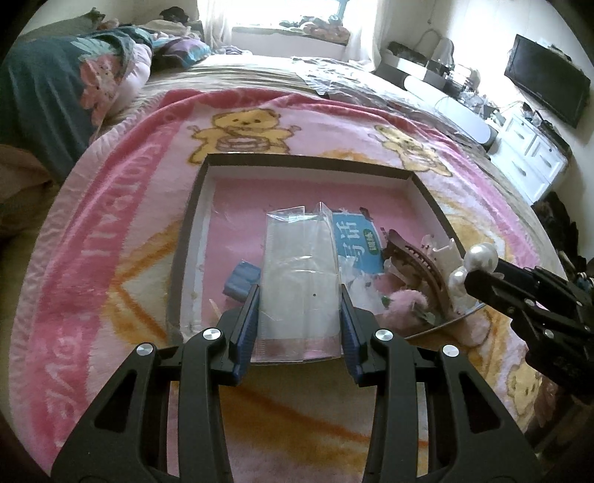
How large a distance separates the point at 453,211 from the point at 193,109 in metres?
0.546

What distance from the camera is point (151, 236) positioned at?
8.23 inches

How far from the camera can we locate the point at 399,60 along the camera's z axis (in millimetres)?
1724

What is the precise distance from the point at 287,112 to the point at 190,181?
0.297 meters

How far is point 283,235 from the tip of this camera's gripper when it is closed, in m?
0.036

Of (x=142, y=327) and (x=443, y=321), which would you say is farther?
(x=443, y=321)

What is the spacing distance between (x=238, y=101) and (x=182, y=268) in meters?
0.435

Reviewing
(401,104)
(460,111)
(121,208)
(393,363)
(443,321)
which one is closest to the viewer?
(393,363)

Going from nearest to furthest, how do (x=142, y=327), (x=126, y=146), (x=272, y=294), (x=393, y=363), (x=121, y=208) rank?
(x=393, y=363) → (x=272, y=294) → (x=142, y=327) → (x=121, y=208) → (x=126, y=146)

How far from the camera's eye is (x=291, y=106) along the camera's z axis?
0.474 metres

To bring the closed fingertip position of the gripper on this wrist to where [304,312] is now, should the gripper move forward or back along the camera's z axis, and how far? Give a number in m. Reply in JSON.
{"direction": "back", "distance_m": 0.026}

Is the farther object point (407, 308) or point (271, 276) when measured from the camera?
point (407, 308)

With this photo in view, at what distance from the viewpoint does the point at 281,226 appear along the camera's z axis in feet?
0.444

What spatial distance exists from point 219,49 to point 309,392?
250.2 centimetres

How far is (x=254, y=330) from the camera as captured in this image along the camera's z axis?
96 mm

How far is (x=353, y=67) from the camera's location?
1277 mm

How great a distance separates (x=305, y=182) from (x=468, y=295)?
9.14 inches

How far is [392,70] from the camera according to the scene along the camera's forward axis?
1.852m

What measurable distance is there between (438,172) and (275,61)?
3.627 feet

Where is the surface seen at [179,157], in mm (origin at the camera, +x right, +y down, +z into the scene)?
(-175, -119, 297)

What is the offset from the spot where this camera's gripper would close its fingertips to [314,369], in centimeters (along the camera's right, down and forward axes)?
(1.4, 6.9, 2.7)

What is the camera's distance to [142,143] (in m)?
0.310

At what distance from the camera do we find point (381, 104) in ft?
2.072

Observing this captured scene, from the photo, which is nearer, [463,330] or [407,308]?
[407,308]

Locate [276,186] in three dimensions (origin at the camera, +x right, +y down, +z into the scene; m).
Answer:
(-0.025, -0.062, 0.280)

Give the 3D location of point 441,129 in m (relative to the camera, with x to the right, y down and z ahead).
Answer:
(0.549, -0.406, 0.669)

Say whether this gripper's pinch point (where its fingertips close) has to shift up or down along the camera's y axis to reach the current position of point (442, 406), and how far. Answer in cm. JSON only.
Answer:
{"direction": "down", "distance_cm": 1.7}
